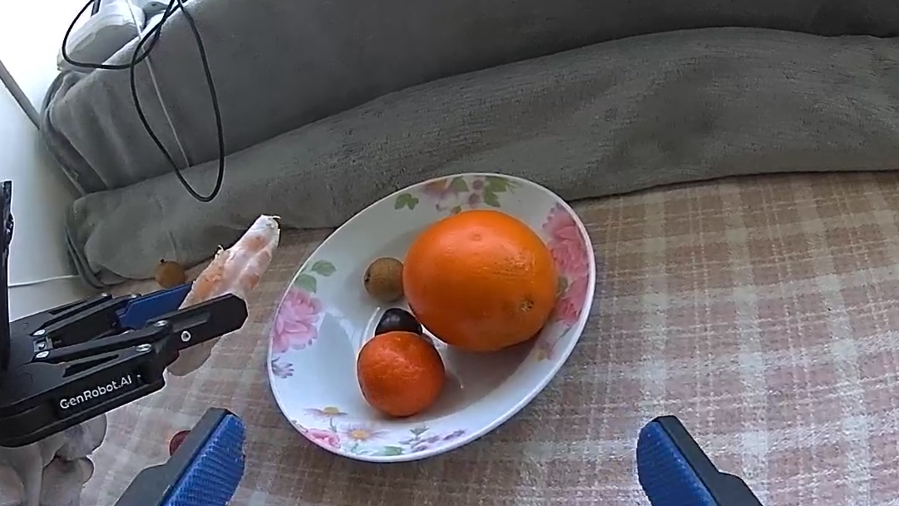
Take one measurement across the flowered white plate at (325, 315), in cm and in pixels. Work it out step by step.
Physical size ≈ 17.4 cm
Edges: (285, 414), (579, 219)
Size in pixels = √((579 - 285)² + (414 - 219)²) = 353 px
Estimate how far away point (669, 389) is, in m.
0.205
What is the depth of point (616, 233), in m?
0.277
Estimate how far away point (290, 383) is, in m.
0.253
